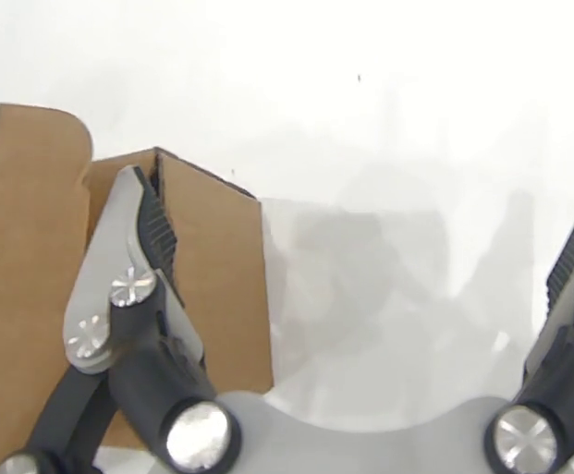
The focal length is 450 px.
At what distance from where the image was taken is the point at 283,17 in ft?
0.753

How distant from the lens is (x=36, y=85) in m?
0.271

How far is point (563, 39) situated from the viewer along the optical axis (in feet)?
0.602

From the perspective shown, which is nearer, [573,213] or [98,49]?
[573,213]

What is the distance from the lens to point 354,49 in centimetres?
21.4

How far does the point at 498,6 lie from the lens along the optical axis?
19.5cm

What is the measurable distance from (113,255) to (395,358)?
130mm

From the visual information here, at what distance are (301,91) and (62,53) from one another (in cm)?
15.8

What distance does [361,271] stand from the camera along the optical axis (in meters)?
0.198

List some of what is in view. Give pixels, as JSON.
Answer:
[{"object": "carton", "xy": [5, 275]}]

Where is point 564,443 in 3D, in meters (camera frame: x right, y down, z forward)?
(0.040, 0.030, 0.063)

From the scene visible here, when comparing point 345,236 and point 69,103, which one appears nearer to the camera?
point 345,236

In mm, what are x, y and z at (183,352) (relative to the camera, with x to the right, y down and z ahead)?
(-18, 21, 92)

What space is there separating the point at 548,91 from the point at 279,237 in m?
0.144

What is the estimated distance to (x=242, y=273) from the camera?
7.32 inches

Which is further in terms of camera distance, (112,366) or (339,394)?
(339,394)

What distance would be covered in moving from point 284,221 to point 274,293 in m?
0.032

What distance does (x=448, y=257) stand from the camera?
188mm
